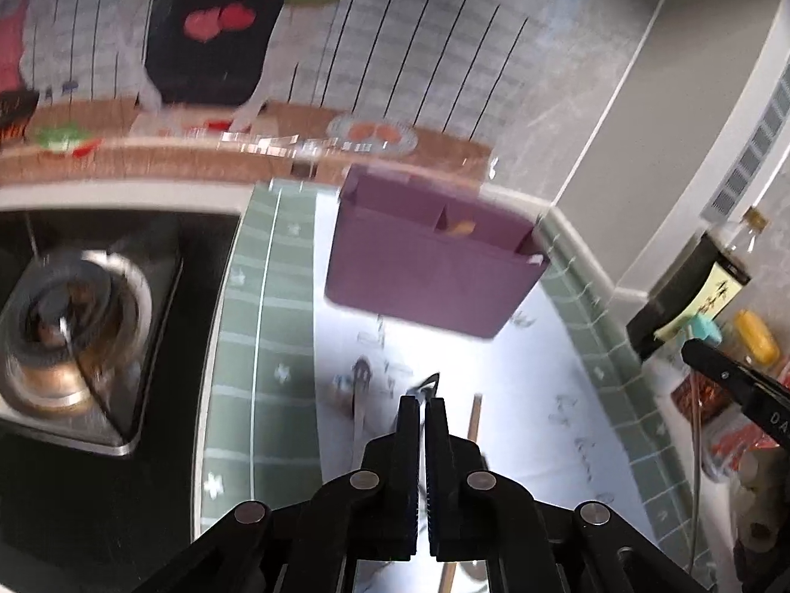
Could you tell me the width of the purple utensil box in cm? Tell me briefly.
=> Around 18.1 cm, I'd say.
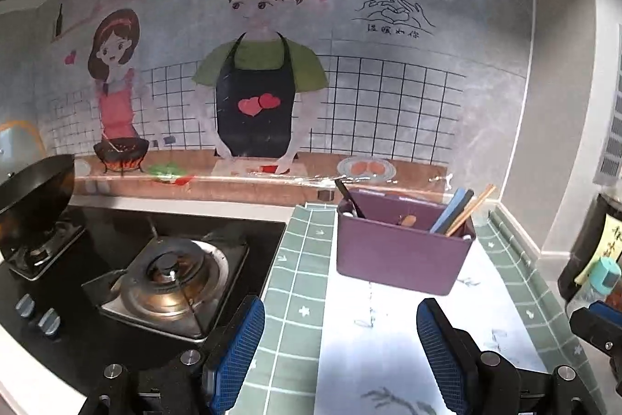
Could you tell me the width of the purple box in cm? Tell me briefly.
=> Around 18.1 cm, I'd say.
